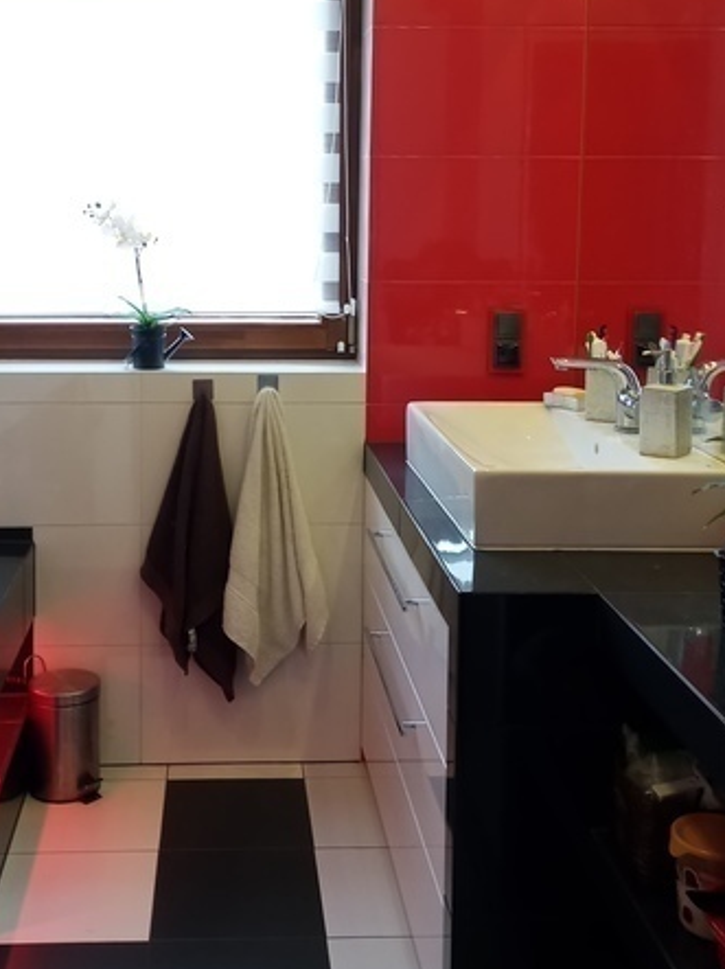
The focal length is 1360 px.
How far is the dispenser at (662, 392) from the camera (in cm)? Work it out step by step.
Endpoints: (665, 340), (665, 459)
Real size: about 21.0 cm
Size in pixels = 459 - 340 = 119 px
Depth = focal length * real size / size in pixels = 1360 * 21.0 / 119 = 240.0 cm
